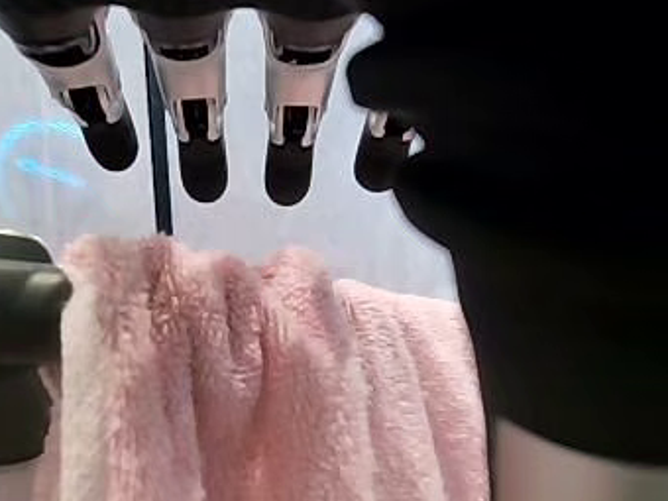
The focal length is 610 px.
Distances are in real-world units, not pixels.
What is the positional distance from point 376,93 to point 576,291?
28 millimetres

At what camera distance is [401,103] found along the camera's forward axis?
0.211ft

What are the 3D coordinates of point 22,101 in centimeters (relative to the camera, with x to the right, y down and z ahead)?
(-10.5, -5.1, 20.1)

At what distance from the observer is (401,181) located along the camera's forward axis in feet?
0.231

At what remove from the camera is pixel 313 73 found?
0.132 m

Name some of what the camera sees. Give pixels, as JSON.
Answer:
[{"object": "dark rail", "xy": [2, 307]}]

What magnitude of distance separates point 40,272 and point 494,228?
0.124m

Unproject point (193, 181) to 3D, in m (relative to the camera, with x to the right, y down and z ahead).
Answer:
(-0.038, -0.019, 0.165)

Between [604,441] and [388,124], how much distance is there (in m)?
0.094

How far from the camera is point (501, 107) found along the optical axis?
55 mm

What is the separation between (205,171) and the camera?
0.160m

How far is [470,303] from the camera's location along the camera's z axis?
0.069 m

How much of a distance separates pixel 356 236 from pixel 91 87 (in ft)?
0.621

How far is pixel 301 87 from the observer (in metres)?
0.136

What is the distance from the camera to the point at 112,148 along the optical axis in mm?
147
